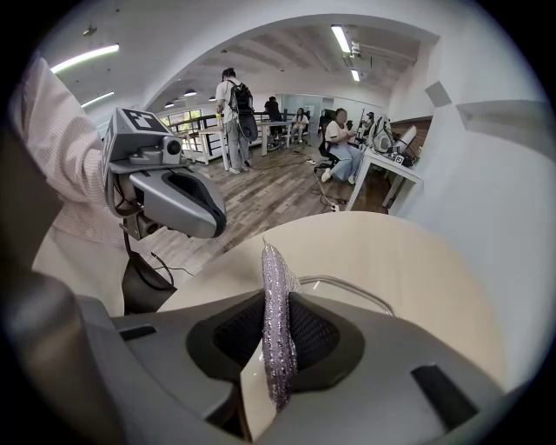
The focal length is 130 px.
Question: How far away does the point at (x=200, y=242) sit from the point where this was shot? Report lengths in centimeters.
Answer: About 115 centimeters

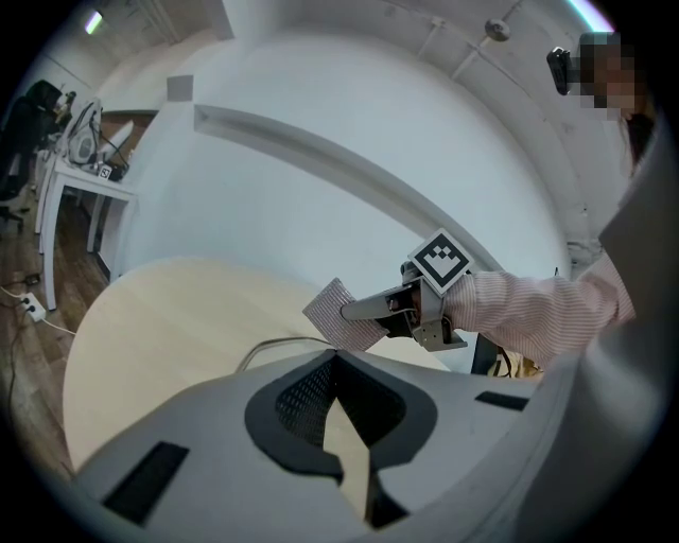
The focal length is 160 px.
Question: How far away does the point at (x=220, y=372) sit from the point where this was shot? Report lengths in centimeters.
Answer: About 14 centimeters

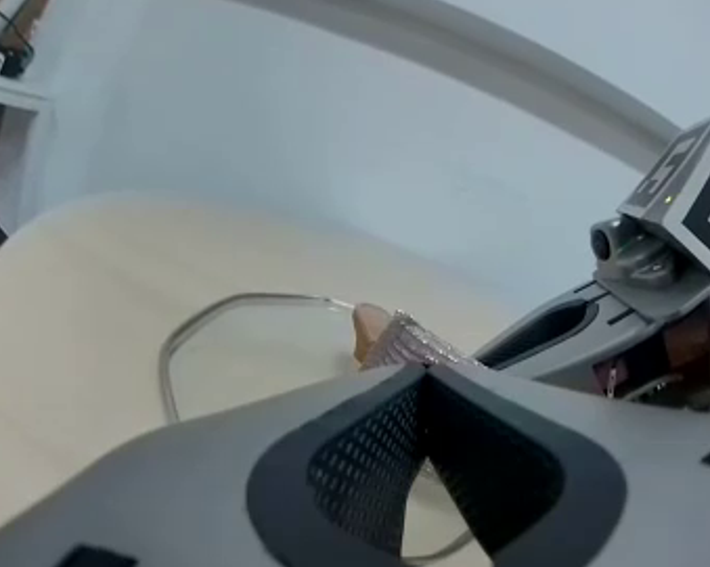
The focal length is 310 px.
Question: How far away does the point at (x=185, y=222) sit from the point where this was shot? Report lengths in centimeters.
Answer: About 50 centimeters

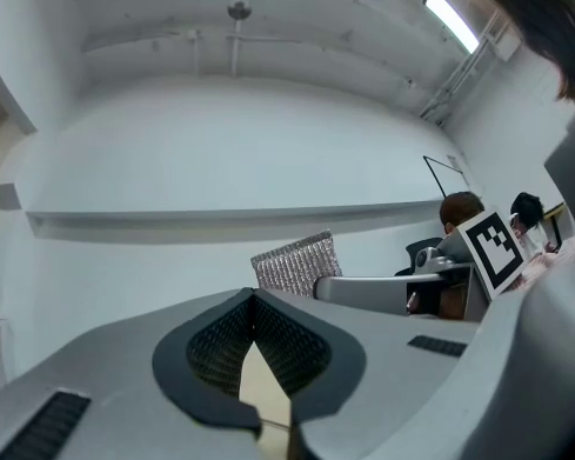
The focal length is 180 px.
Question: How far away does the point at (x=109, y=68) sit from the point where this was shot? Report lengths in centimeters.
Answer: About 77 centimeters

